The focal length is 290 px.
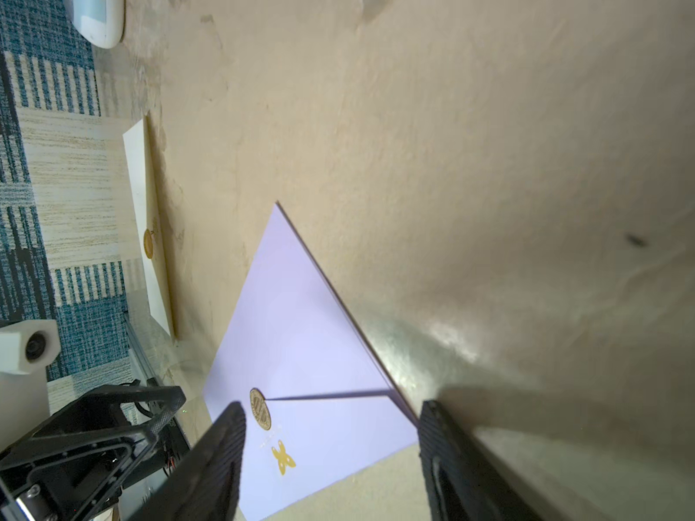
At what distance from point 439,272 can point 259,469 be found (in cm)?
20.1

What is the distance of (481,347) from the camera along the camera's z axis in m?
0.084

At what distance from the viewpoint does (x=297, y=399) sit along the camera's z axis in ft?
0.513

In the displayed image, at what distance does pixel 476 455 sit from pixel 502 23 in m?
0.095

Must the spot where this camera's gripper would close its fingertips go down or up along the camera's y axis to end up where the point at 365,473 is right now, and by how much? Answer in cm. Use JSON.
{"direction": "down", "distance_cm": 3.5}

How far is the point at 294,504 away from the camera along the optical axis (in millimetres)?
177

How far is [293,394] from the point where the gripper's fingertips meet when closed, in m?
0.069

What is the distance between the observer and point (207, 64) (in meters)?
0.169

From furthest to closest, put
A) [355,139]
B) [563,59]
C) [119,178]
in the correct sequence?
[119,178]
[355,139]
[563,59]

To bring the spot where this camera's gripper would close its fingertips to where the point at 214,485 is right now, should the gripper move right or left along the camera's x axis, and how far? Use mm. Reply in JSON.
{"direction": "left", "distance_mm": 28}

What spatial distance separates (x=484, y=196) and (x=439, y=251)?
0.73 inches

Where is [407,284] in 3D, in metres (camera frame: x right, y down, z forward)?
(0.019, 0.007, 0.097)

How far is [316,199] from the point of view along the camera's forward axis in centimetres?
12.1

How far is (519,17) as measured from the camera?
0.218ft

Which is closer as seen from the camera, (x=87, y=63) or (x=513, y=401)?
(x=513, y=401)

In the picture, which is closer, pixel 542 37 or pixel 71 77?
pixel 542 37

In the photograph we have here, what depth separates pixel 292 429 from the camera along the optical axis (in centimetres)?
16.4

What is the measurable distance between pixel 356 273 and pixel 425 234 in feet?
0.105

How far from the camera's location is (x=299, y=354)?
148mm

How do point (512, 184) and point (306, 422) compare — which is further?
point (306, 422)

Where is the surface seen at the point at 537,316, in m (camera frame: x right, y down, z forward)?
(0.045, 0.012, 0.073)

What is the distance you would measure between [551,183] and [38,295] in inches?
29.47

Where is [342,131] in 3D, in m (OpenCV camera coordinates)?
(-0.002, -0.044, 0.106)

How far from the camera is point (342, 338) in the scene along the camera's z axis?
0.123m

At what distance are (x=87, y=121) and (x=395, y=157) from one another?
645mm

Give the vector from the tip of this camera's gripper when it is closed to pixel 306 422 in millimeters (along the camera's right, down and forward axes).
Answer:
(-17, 29, 58)

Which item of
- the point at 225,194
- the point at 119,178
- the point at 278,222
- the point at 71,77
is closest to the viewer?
the point at 278,222
